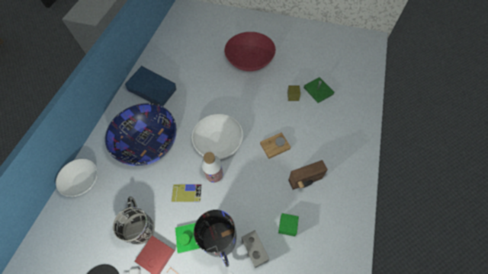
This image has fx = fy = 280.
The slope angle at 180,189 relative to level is 0°.
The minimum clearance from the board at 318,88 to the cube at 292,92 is 2.8 cm.
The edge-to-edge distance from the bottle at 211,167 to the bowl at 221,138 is 1.3 cm.
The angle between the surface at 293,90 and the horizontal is 1°.
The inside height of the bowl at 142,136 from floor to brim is 6.7 cm.
